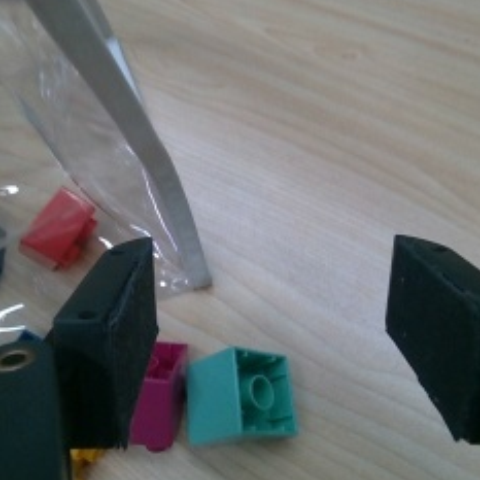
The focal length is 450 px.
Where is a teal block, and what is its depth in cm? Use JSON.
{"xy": [240, 388], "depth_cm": 16.8}
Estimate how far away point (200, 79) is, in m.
0.29
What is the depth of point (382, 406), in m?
0.18
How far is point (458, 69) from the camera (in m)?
0.28
